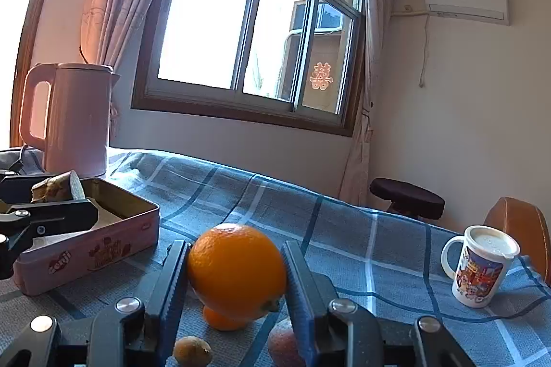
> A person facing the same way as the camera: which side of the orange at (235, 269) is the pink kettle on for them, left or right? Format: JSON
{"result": "left"}
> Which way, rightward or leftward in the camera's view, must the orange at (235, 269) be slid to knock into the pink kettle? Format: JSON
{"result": "leftward"}
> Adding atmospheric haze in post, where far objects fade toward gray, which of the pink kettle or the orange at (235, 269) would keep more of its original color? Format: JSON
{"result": "the orange"}
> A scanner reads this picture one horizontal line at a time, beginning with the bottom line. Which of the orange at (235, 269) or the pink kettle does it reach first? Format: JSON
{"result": "the orange"}
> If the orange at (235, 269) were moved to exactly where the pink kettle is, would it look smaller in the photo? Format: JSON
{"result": "yes"}
